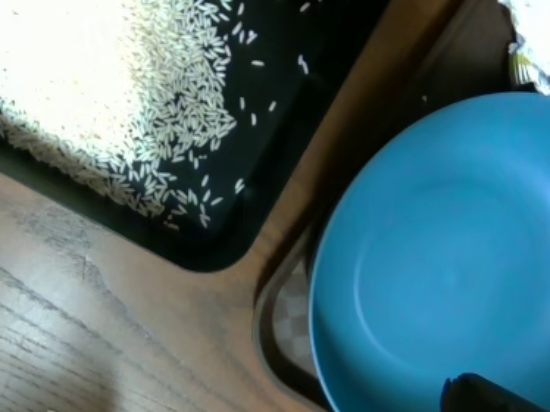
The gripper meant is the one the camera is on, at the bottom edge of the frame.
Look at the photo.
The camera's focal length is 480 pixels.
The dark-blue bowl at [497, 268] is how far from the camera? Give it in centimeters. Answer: about 28.3 centimeters
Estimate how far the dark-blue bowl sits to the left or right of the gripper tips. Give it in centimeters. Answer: right 16.9 centimeters
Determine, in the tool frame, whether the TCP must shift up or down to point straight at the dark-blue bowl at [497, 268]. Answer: down
